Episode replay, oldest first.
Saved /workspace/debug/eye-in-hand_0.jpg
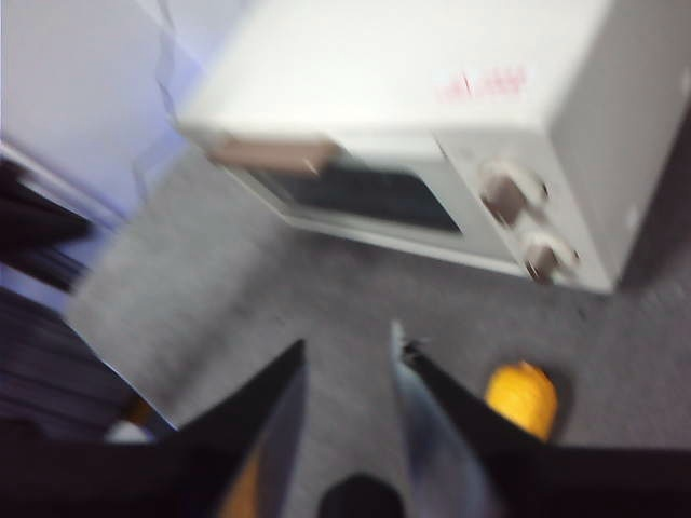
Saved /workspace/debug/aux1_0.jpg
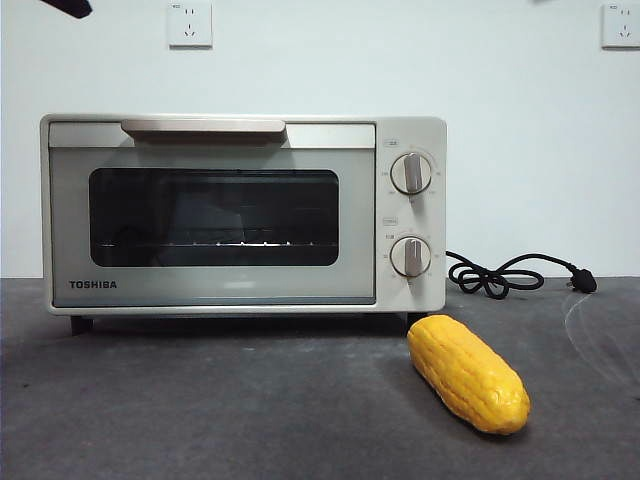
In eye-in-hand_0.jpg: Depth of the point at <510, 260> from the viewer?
365 mm

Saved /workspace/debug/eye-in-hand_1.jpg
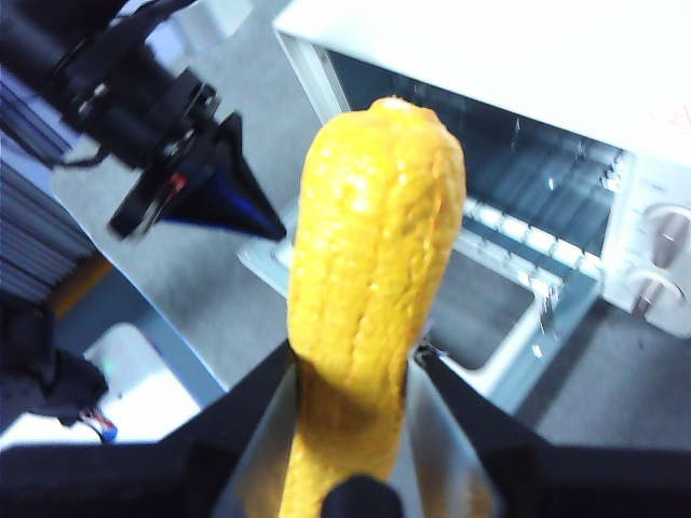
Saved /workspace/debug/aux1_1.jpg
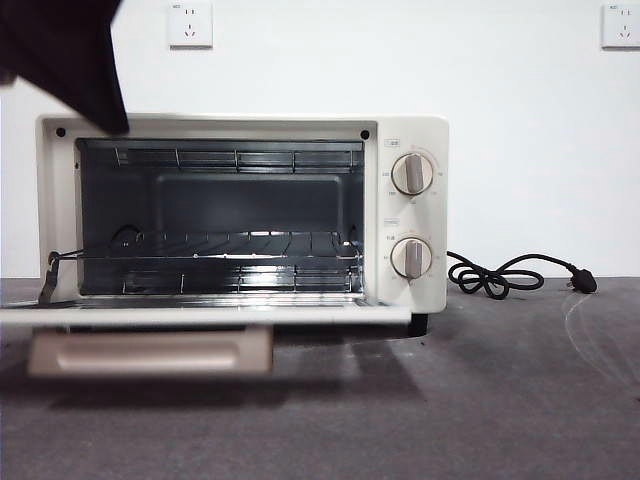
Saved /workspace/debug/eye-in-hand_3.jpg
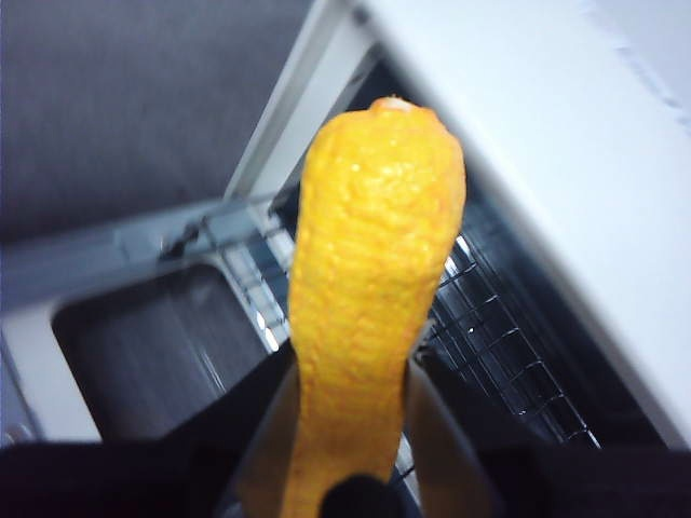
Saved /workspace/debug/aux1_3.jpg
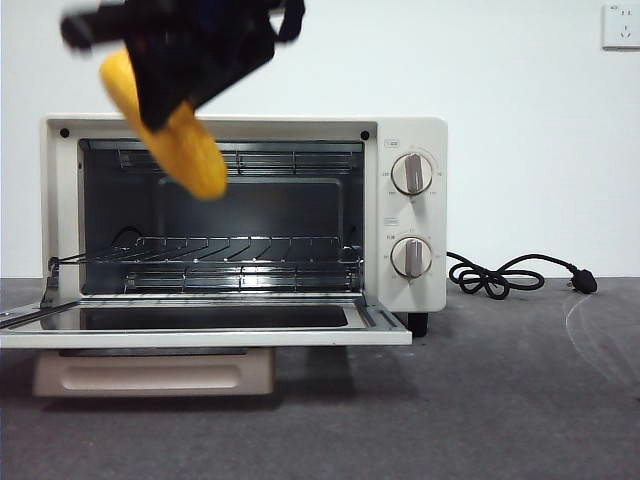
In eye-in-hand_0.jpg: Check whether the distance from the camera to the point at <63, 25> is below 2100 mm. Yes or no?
Yes

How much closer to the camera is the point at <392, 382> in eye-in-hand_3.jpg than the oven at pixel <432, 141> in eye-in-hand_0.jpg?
150 mm

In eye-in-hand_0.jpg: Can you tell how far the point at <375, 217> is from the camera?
423 mm

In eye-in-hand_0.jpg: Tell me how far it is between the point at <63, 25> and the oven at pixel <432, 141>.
1224 mm

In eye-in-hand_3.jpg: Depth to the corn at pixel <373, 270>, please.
101 mm

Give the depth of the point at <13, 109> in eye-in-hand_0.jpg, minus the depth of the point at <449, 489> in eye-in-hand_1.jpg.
1074 mm

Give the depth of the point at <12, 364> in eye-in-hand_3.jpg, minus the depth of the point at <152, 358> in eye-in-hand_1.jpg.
-287 mm

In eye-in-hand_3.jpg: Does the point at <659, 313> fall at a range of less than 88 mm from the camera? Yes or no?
No

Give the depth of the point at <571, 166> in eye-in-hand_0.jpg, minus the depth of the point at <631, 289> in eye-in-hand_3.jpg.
68 mm

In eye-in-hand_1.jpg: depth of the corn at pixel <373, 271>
102 mm

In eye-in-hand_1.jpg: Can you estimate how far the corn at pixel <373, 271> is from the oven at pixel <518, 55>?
265 mm

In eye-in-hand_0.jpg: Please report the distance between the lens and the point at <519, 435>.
84 mm

